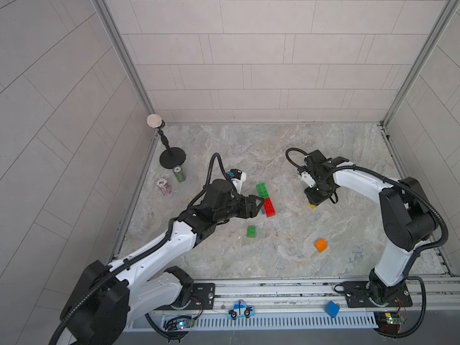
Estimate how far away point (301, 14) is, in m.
0.858
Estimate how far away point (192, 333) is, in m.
0.678
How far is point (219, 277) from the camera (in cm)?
77.4
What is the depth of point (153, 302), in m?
0.546
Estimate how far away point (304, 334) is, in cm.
69.4
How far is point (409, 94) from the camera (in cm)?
106.8
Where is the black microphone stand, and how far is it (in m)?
(172, 158), 1.048 m
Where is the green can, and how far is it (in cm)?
(178, 171), 95.2 cm
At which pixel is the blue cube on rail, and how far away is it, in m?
(332, 308), 0.695 m
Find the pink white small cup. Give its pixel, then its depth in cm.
(165, 188), 92.0 cm
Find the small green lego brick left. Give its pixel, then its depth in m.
(251, 232), 0.848 m
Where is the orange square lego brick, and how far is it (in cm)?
(321, 245), 82.3 cm
